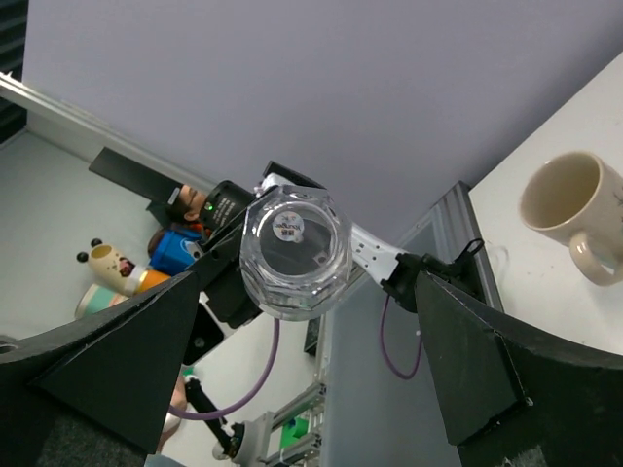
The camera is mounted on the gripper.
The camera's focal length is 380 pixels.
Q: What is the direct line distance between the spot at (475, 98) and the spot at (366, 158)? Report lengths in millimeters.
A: 233 millimeters
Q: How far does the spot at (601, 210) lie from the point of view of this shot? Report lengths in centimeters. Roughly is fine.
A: 36 centimeters
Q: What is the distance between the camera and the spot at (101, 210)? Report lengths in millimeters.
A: 2804 millimeters
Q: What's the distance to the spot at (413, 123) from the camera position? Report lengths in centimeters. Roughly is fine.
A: 74 centimeters
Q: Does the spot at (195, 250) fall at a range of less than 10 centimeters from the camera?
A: no
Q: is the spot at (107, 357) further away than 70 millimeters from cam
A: yes
